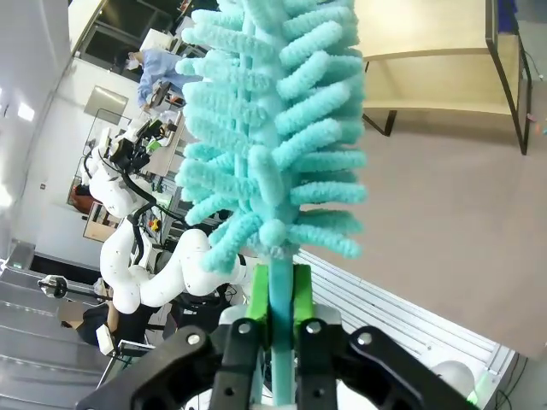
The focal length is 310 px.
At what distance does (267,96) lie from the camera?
95 millimetres

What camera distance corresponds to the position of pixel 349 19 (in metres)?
0.092

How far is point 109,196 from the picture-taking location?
2.786ft

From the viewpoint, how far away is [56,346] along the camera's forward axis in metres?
3.220

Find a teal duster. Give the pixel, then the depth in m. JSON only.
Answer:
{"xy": [273, 128], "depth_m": 0.097}

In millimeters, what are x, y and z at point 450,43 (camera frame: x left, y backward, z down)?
(-258, -350, -243)

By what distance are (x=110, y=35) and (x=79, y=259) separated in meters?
4.687

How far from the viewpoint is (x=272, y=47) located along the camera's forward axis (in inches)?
3.61

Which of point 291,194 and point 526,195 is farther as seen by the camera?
point 526,195

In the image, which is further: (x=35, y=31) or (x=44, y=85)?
(x=44, y=85)

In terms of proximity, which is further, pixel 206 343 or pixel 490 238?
pixel 490 238

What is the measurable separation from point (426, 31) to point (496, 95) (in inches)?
7.54

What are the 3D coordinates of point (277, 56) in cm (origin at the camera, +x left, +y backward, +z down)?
(-0.1, -9.3, -5.1)

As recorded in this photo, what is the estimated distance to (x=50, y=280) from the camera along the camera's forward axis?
190.1 centimetres

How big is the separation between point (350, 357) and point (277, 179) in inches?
2.45

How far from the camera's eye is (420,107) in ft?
1.879

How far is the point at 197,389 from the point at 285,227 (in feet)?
0.217

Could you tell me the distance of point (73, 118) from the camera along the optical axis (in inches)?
197.61
